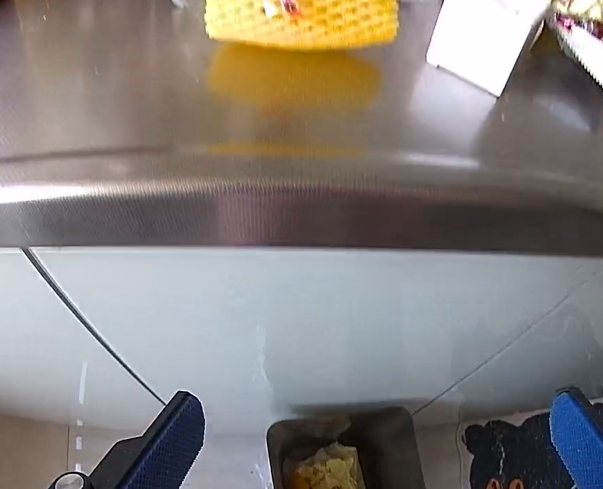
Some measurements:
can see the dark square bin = True.
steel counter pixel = (103, 105)
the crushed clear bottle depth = Crushed clear bottle not visible.
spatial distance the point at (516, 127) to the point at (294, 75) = 11 cm.
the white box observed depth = 18 cm.
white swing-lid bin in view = False.
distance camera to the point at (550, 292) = 28 cm.
